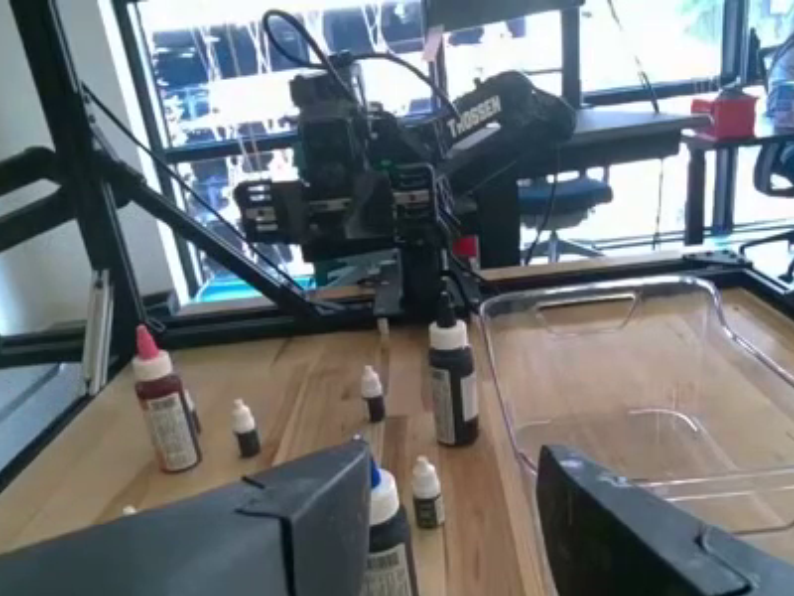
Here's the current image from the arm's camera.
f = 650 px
The larger red bottle at pixel 161,394: still ahead of the fingertips after they advance 67 centimetres in the direction they face? -> no
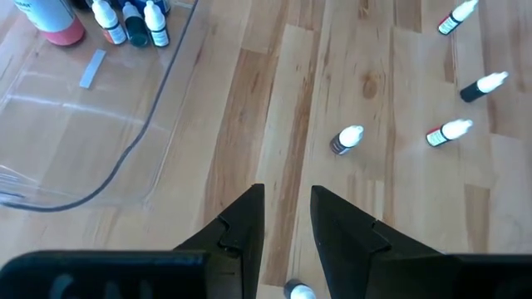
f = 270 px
The larger red bottle at pixel 52,17: still ahead of the fingertips after they advance 7.8 centimetres in the direction they face? -> yes
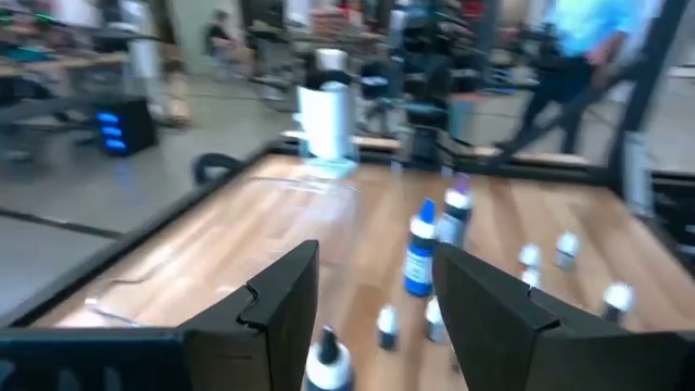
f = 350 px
The blue bottle at pixel 424,242: still ahead of the fingertips after they advance 20 centimetres in the direction they face? -> yes
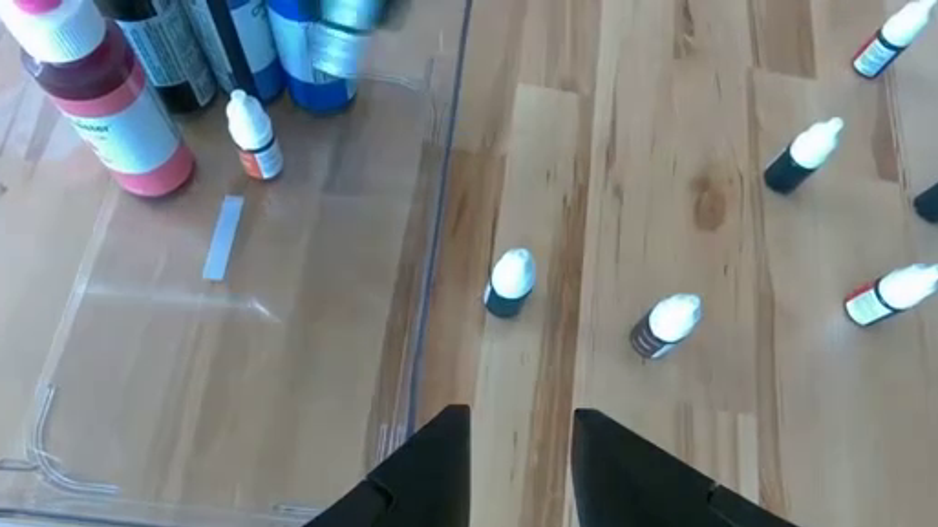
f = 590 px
The dark bottle at pixel 174,43: still ahead of the fingertips after they advance 8.4 centimetres in the direction they face? -> yes
